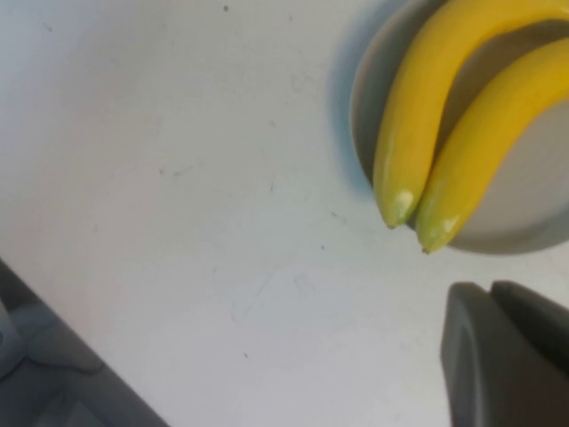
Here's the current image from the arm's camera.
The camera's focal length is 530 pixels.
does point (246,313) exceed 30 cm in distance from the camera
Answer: Yes.
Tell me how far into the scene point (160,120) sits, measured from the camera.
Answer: Roughly 37.7 cm.
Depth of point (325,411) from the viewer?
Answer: Roughly 36.2 cm.
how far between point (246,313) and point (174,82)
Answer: Roughly 16.9 cm.
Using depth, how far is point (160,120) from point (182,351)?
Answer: Roughly 16.2 cm.
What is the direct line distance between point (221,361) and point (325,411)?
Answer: Roughly 7.8 cm.
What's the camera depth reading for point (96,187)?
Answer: Roughly 37.7 cm.
